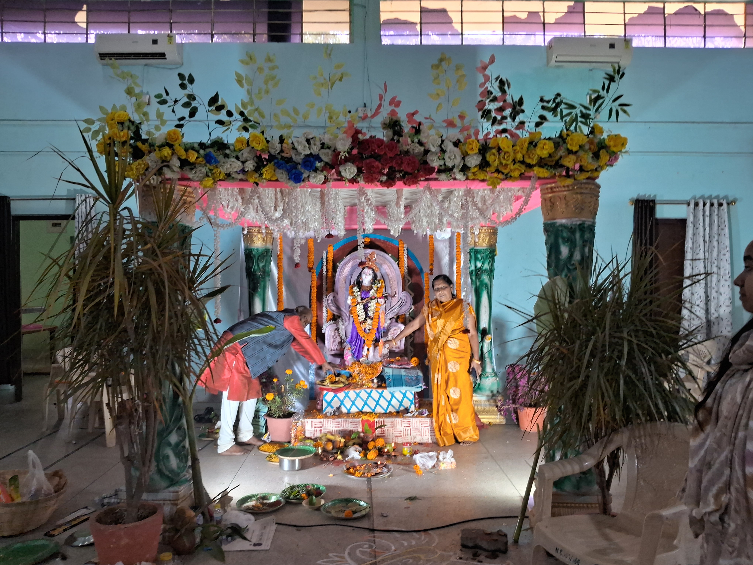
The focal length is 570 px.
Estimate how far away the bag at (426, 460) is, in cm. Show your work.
Edges: (413, 458), (437, 458)
Real span ≈ 18.8 cm
Span in pixels = 437 - 413 = 24 px
Distance = focal length · real span / span in pixels = 570 · 18.8 / 24 = 446.5 cm
